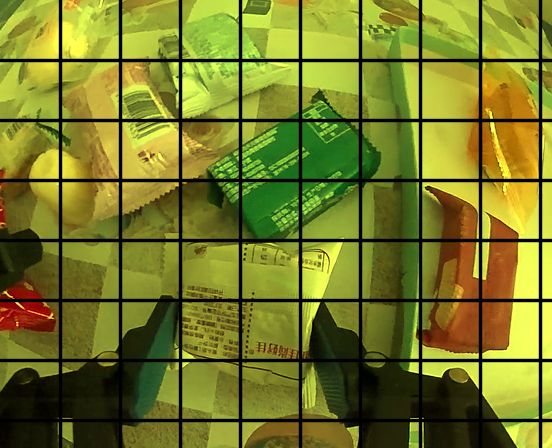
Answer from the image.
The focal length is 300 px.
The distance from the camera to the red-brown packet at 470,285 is 11.2 cm.
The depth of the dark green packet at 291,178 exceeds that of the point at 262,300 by 2.3 cm.
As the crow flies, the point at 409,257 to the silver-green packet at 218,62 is 13.8 cm.
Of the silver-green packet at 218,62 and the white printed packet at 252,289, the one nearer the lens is the white printed packet.
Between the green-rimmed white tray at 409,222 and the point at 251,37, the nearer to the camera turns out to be the green-rimmed white tray at 409,222.
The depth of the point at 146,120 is 12.2 cm.
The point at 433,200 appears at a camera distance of 15.0 cm.
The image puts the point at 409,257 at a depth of 12.4 cm.
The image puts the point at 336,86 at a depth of 17.3 cm.
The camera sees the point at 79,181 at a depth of 12.2 cm.
